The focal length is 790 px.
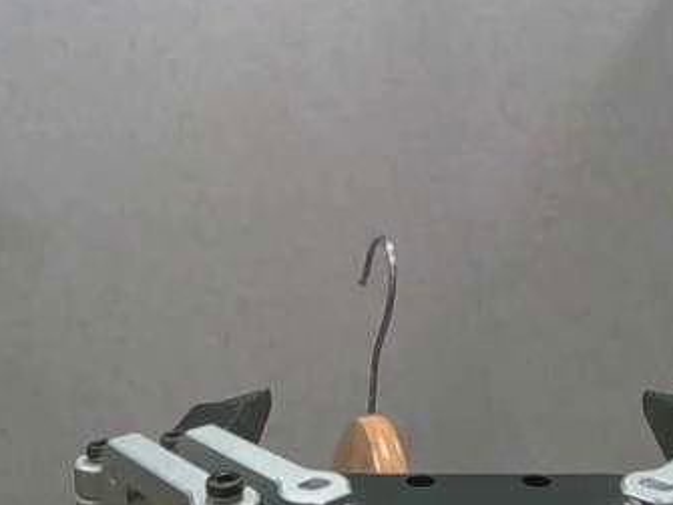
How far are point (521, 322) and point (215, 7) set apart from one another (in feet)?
2.958

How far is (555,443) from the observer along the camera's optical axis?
1.509m

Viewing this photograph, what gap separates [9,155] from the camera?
1547 mm

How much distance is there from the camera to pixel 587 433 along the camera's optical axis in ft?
4.978

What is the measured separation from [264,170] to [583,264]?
2.231ft

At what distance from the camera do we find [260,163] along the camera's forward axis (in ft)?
5.191

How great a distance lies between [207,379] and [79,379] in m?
0.226

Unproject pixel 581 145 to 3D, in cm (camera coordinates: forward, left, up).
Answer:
(164.4, -52.9, 23.0)

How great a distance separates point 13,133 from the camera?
1558 mm

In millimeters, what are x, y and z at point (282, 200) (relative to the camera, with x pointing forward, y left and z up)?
(1570, 104, 104)

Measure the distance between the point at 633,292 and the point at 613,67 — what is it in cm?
51.0

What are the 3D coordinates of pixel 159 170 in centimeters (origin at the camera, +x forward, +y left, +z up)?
(156.4, 33.9, 16.1)

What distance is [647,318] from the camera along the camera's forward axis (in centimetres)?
157.4

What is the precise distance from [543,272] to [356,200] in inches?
16.09

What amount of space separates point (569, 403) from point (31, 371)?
100.8 centimetres

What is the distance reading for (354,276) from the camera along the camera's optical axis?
5.093 feet

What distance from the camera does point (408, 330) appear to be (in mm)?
1535

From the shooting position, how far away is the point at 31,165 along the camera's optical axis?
1.547 meters
